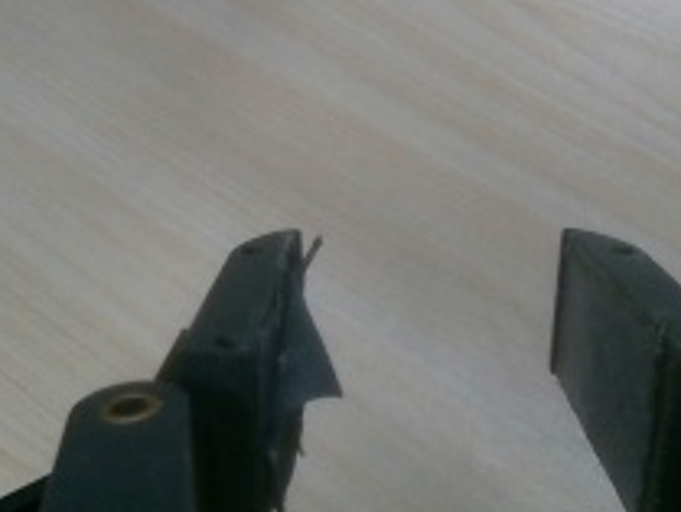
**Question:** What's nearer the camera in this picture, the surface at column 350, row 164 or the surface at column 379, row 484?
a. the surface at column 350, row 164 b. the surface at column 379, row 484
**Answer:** b

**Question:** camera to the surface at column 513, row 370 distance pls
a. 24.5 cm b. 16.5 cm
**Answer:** b

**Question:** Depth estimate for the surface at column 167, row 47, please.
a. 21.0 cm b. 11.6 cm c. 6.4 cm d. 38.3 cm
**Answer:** a

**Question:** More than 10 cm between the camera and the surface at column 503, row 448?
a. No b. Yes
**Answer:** b

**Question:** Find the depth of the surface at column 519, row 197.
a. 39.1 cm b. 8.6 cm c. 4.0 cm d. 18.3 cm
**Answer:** d

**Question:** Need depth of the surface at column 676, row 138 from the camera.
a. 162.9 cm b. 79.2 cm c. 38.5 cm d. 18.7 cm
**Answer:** d

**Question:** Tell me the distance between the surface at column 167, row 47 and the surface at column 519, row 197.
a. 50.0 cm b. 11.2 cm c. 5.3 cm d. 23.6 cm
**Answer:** b

